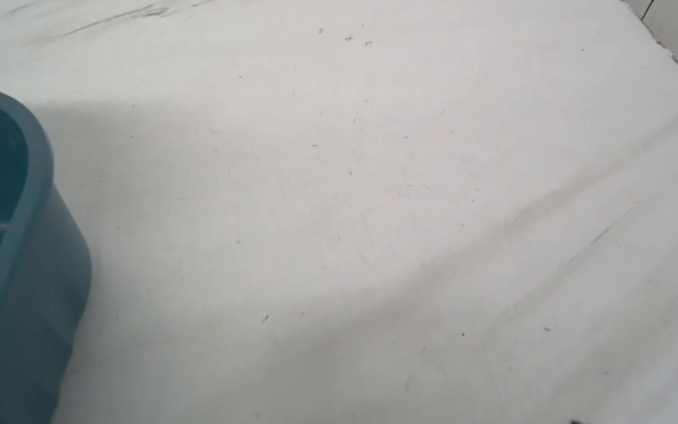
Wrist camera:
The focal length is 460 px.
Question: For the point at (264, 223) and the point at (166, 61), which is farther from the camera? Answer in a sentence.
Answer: Of the point at (264, 223) and the point at (166, 61), the camera is farther from the point at (166, 61).

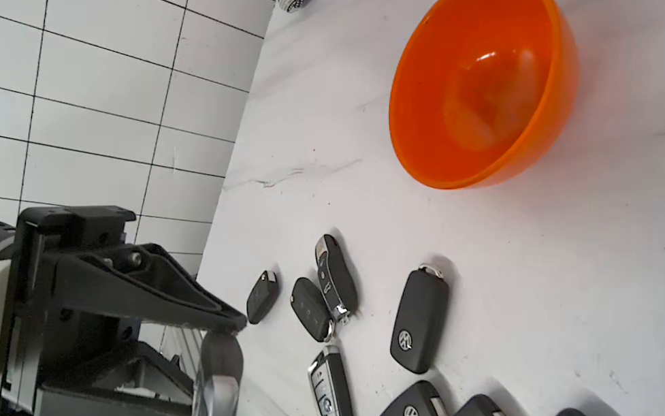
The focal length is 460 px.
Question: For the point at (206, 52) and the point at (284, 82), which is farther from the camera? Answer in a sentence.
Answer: Of the point at (206, 52) and the point at (284, 82), the camera is farther from the point at (206, 52).

